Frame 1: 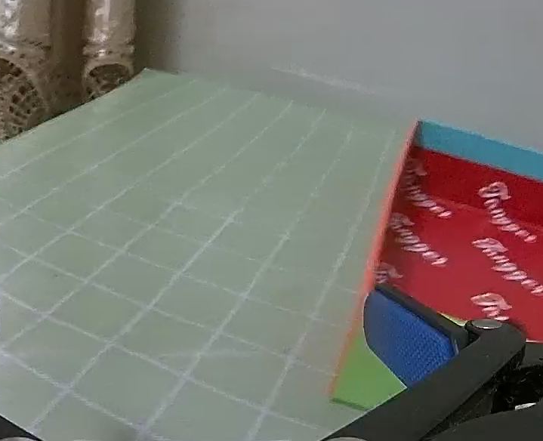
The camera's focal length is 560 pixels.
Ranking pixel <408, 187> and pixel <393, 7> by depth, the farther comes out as pixel <393, 7>.
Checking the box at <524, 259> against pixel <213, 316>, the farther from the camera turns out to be the box at <524, 259>.
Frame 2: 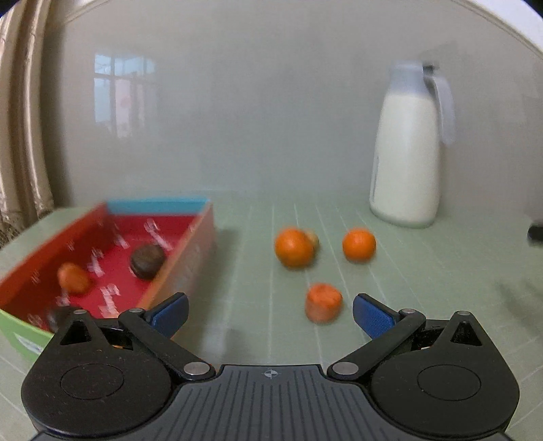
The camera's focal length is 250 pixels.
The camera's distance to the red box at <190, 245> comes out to 21.3cm.
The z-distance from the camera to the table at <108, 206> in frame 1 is 33.7cm.
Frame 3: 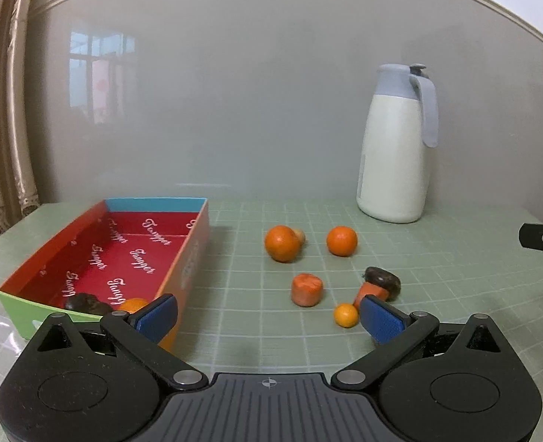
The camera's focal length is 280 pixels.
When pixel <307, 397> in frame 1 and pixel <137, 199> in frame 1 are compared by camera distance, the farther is pixel <137, 199> in frame 1.
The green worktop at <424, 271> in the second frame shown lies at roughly 25.6cm from the camera.
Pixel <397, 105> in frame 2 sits 31.3cm from the camera.
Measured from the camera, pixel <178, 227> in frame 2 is 31.3cm away.
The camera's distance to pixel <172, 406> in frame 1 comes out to 21.3cm.
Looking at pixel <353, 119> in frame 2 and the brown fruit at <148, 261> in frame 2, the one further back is pixel <353, 119> in frame 2.
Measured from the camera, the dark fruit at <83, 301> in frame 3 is 19.3cm away.
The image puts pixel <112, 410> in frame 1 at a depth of 20.5cm.
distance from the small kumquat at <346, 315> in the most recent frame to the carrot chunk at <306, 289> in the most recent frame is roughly 4.5cm
